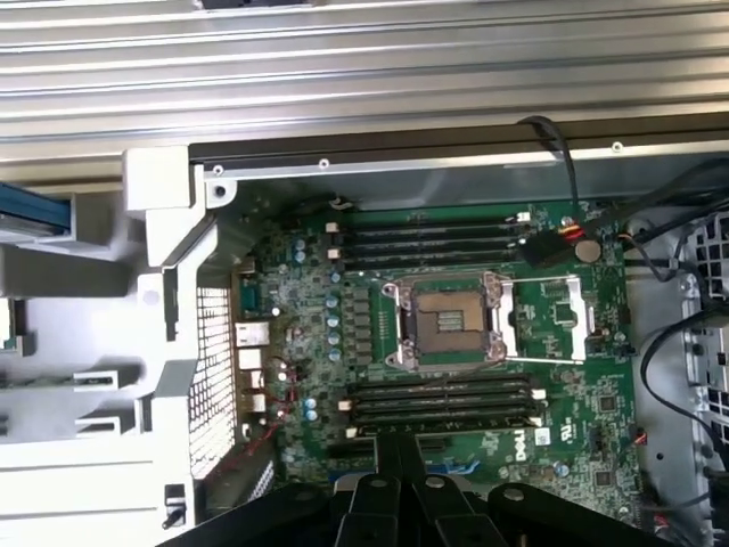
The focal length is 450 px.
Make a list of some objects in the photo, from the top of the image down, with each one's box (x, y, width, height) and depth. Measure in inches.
black cable: [517, 115, 65, 108], 8.1 in
black cable: [582, 157, 147, 78], 8.8 in
blue plastic part: [0, 182, 72, 50], 11.4 in
black cable: [660, 188, 69, 19], 13.7 in
black cable: [633, 198, 96, 46], 14.4 in
green computer motherboard: [239, 202, 400, 321], 14.0 in
black cable: [673, 212, 45, 48], 14.3 in
black cable: [621, 234, 56, 49], 14.4 in
black cable: [624, 258, 95, 47], 14.3 in
blue plastic part: [240, 286, 19, 25], 13.8 in
black cable: [640, 305, 89, 165], 14.0 in

